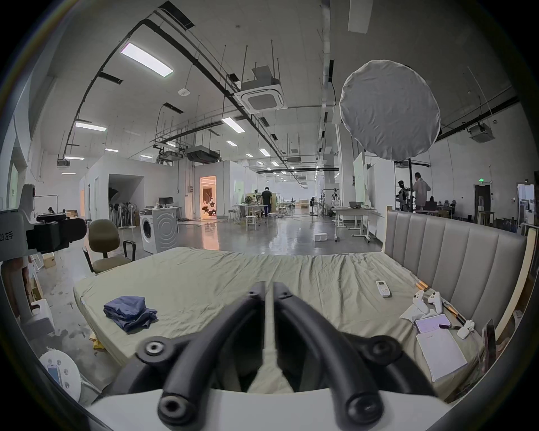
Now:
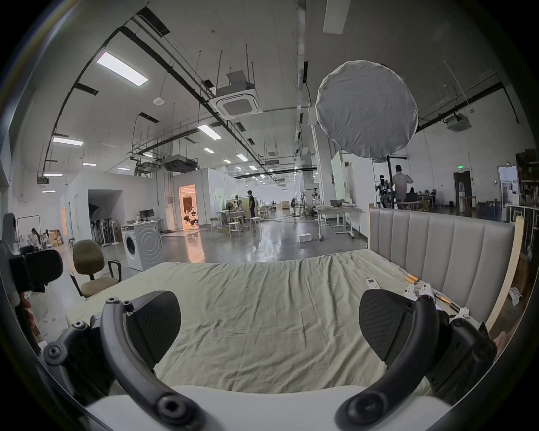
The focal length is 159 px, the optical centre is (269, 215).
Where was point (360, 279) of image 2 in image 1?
[371, 281]
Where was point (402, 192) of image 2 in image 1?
[422, 200]
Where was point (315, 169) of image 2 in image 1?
[337, 170]
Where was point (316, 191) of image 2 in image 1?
[336, 192]
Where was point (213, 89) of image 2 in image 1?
[238, 83]
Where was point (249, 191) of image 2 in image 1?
[267, 187]
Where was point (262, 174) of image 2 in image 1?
[283, 171]
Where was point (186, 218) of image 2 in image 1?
[205, 208]
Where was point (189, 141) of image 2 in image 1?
[212, 132]
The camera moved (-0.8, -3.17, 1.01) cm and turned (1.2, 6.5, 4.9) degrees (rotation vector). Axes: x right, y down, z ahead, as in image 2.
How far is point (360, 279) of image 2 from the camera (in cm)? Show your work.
Match in image 1: (371, 281)
Lens distortion: too large to triangulate
Depth ≈ 74.0 cm
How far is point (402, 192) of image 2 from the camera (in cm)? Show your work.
Match in image 1: (422, 200)
Lens distortion: too large to triangulate
Depth ≈ 320.4 cm
